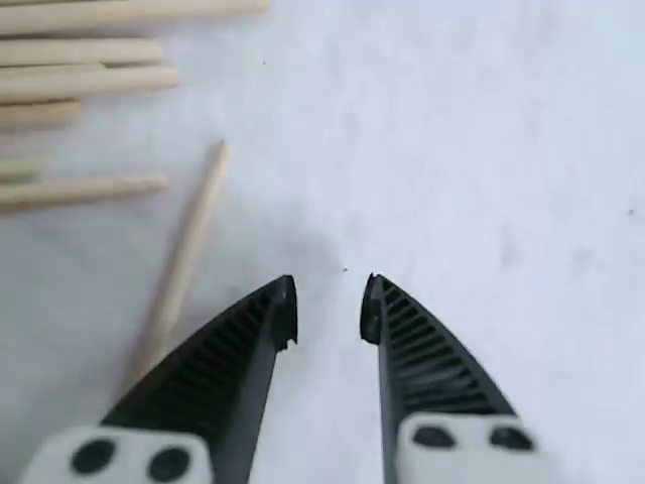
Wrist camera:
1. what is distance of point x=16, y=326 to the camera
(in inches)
5.1 inches, roughly.
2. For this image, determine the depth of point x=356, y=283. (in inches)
The depth is 6.4 inches.
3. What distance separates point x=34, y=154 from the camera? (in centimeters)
12.9 centimeters.
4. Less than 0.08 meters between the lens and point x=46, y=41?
No.
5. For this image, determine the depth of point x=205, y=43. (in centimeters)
I'd say 14.2 centimeters.
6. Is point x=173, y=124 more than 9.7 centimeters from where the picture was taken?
Yes.
